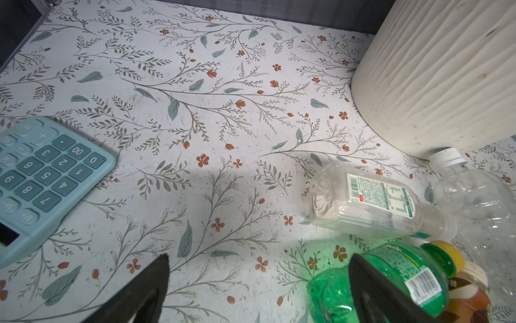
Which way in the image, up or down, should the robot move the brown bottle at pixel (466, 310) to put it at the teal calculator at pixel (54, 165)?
Up
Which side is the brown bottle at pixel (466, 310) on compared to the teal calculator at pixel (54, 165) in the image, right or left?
Right
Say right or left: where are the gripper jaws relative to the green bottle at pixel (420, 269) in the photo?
Left
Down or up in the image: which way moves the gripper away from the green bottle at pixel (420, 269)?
Up
